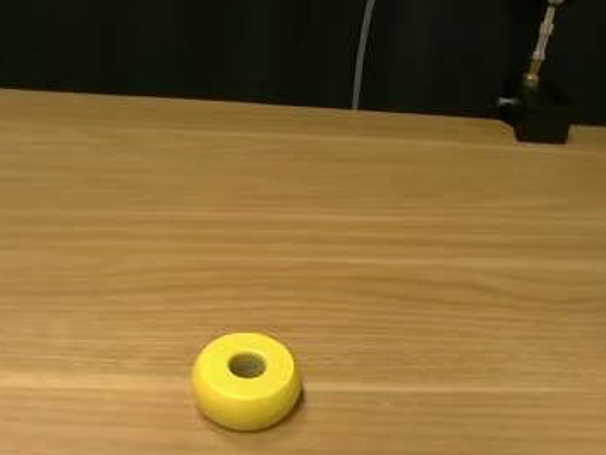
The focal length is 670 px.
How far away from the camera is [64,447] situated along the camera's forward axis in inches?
10.60

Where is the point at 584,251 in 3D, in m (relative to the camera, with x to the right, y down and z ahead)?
(0.186, 0.016, 0.444)

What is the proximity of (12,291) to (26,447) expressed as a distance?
0.11 meters

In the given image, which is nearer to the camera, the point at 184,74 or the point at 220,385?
the point at 220,385

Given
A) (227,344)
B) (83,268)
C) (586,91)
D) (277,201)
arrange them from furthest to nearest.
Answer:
(586,91), (277,201), (83,268), (227,344)

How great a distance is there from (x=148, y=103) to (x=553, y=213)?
346 mm

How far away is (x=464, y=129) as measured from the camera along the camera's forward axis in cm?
60.7

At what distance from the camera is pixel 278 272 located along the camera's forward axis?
39.0 cm

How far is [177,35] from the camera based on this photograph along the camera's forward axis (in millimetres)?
647

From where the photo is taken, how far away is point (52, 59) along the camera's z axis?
651 mm

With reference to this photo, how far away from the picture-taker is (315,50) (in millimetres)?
662

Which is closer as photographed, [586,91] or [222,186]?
[222,186]

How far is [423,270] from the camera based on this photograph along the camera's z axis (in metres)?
0.41

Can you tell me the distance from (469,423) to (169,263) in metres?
0.19

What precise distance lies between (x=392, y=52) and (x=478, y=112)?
111mm

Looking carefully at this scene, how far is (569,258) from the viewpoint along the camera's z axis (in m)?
0.43

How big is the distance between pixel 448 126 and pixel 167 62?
0.902ft

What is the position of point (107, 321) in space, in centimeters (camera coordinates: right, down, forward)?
(-10.0, 4.8, 33.9)

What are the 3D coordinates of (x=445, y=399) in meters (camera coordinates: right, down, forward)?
(0.067, 0.081, 0.314)

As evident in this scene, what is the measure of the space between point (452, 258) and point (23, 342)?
252 millimetres

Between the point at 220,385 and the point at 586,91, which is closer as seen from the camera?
the point at 220,385

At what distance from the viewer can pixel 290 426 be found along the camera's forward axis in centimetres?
29.0

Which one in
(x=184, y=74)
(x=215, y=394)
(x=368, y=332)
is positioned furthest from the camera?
(x=184, y=74)
